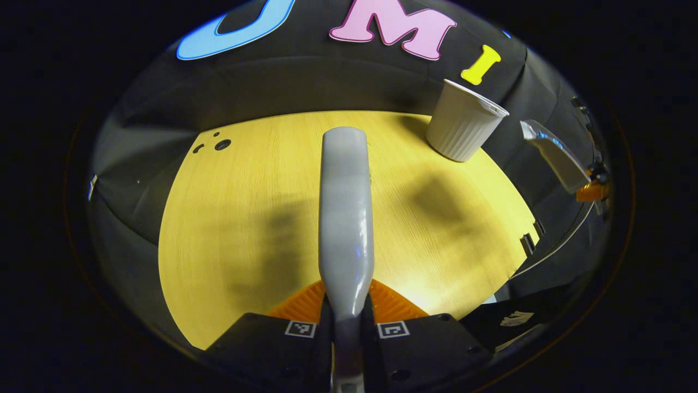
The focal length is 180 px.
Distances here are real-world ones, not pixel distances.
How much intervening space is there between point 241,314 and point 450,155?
0.651 m

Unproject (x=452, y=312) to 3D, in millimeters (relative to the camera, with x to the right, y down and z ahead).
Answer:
(186, 228, 205)

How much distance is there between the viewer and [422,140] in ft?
1.633

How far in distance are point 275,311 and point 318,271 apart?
166 mm

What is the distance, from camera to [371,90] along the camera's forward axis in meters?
0.465

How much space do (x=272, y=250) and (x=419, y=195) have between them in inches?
12.16

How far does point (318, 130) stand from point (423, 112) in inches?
18.45

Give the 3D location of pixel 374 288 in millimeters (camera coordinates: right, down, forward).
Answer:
(20, 76, 115)

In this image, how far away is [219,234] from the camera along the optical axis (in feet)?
0.801

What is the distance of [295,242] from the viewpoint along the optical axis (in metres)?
0.263

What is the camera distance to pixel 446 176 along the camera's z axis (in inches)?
16.03

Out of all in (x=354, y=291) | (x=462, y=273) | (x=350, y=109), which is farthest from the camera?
(x=350, y=109)

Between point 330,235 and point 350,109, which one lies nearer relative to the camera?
point 330,235

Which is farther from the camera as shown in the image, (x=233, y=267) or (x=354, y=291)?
(x=233, y=267)

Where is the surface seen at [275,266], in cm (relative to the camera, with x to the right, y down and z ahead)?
(-11.2, 11.6, 23.4)

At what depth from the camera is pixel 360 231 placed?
10.9 cm

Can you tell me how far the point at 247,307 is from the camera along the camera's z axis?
183 millimetres

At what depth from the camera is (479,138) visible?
36.3 cm

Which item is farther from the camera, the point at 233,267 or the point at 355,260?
the point at 233,267

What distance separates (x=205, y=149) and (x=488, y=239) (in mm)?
803

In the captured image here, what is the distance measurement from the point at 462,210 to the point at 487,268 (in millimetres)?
167

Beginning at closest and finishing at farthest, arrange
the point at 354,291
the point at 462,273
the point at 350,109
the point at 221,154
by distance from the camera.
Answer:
1. the point at 354,291
2. the point at 462,273
3. the point at 221,154
4. the point at 350,109

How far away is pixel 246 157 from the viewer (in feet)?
1.178
